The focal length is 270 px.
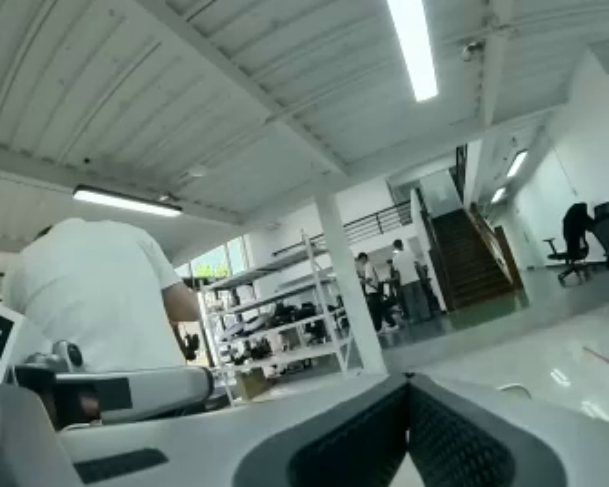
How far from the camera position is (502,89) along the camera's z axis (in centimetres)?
229.7

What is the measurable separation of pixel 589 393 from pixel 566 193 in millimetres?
3629

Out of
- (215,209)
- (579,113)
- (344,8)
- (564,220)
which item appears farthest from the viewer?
(215,209)

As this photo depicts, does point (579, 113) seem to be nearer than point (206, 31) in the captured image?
No

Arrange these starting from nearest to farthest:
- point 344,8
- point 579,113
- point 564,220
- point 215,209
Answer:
point 344,8 < point 579,113 < point 564,220 < point 215,209

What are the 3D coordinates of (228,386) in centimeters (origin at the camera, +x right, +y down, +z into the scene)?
(-121.3, 203.9, 397.4)

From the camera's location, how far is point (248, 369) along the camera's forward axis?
3835 mm

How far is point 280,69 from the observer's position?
6.757 ft

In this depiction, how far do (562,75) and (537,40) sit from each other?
0.888 metres

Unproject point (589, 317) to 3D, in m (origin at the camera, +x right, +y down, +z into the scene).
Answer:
(2.851, 0.809, 1.767)

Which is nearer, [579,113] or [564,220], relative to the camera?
[579,113]

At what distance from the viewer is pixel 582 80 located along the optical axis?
1748mm

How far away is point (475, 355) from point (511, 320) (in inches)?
24.31

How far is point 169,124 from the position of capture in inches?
94.89

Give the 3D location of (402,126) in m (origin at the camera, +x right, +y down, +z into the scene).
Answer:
(1.078, -1.406, 2.964)

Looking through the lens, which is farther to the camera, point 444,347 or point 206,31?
point 444,347

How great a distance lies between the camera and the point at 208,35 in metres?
1.682

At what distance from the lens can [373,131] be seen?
3022 millimetres

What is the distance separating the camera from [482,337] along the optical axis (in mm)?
2642

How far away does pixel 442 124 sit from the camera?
2978mm

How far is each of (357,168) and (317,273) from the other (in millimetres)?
1504

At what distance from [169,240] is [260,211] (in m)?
1.914

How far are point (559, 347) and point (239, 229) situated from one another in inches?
179.37
